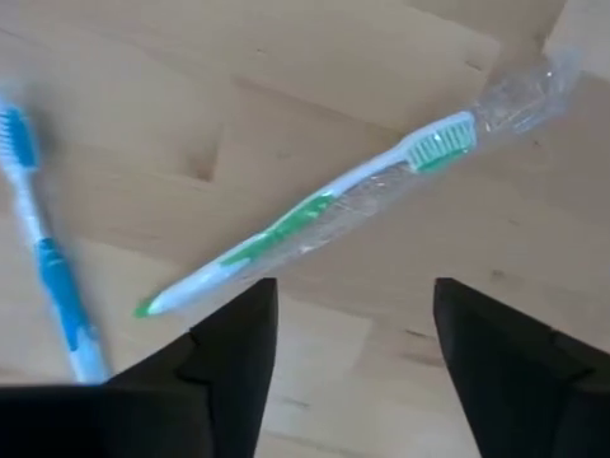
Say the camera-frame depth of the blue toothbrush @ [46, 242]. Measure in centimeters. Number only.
20.0
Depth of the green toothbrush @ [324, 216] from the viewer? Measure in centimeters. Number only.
19.0
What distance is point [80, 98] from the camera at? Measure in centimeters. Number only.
17.6
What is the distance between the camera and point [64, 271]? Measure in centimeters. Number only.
20.6
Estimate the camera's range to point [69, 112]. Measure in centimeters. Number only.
17.9
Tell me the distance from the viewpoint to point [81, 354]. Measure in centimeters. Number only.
22.3
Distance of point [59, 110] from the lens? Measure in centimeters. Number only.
17.9
